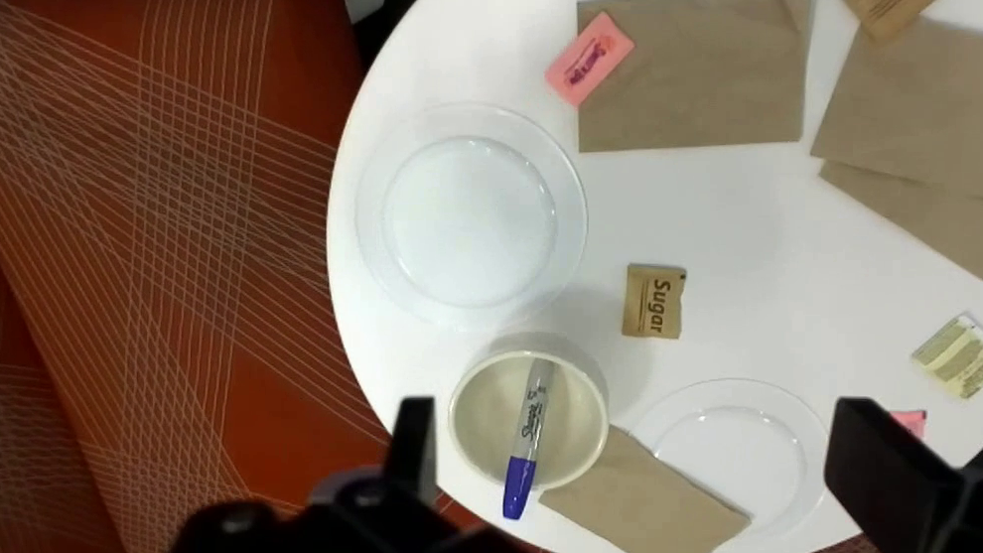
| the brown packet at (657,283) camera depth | 595 mm |
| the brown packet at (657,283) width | 46 mm |
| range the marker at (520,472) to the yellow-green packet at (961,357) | 382 mm |
